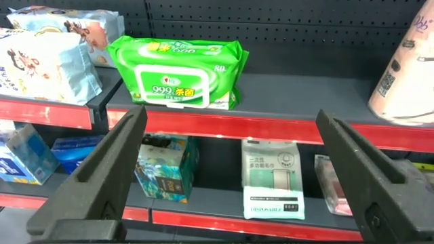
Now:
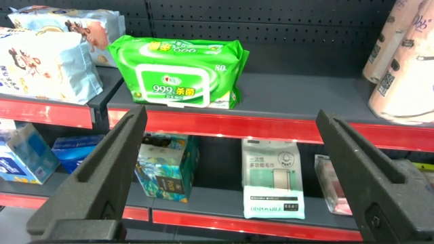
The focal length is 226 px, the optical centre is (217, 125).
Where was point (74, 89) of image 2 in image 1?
[73, 89]
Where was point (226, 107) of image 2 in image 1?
[226, 108]
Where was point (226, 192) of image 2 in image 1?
[226, 192]
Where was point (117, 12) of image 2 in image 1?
[116, 12]
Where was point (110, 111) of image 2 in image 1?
[109, 112]
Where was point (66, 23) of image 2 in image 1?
[65, 23]
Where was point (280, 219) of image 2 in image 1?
[280, 220]
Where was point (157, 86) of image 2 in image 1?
[156, 87]
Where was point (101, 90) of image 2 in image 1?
[100, 91]
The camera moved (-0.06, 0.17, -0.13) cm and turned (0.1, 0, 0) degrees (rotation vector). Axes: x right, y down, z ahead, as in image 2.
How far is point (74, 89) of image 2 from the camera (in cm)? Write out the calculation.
In image 1: (73, 89)
Lens distortion: small
Corrected for the turn = (73, 89) rotated by (-0.1, 0, 0) degrees = (73, 89)
Disparity in x = 73 - 74 = -1 px, too small to triangulate
Estimated depth ≈ 37.3 cm
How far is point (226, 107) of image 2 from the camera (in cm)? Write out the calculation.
In image 1: (226, 108)
Lens distortion: small
Corrected for the turn = (226, 108) rotated by (-0.1, 0, 0) degrees = (226, 108)
Disparity in y = 108 - 107 = 1 px, too small to triangulate
Estimated depth ≈ 37.7 cm
